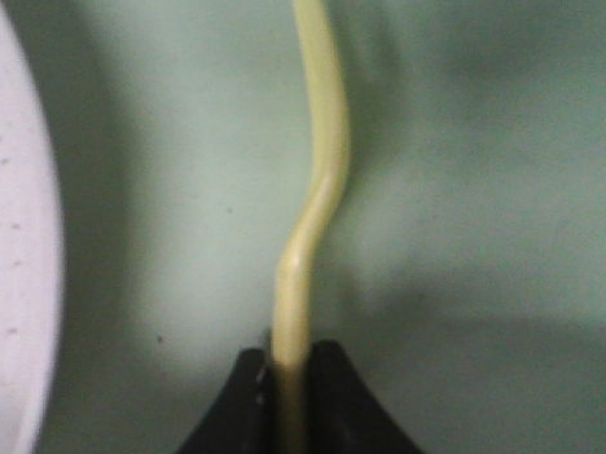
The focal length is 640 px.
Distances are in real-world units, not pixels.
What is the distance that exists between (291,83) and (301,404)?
65 millimetres

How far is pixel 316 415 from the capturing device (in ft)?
0.288

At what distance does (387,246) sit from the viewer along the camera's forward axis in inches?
4.99

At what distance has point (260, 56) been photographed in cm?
13.0

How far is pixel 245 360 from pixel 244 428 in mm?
23

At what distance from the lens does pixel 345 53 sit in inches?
5.09

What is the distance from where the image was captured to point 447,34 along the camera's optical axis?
0.129 m

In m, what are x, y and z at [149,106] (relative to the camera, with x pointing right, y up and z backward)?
(-0.031, 0.025, -0.130)

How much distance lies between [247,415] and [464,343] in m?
0.054

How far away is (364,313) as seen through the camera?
12.6cm

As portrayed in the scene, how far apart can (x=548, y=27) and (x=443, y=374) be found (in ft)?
0.234

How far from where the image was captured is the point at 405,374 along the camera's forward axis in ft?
0.410

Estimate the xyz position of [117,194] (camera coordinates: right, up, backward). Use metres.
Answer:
(-0.038, 0.007, -0.129)

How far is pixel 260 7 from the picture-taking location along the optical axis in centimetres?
13.0

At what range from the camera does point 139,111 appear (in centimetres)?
13.0

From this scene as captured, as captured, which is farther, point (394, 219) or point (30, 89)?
point (394, 219)

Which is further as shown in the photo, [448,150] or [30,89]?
[448,150]

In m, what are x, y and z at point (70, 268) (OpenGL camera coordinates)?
(-0.047, -0.008, -0.128)

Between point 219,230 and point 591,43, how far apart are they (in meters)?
0.082

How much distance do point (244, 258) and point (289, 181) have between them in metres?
0.018

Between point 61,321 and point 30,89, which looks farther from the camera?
point 61,321
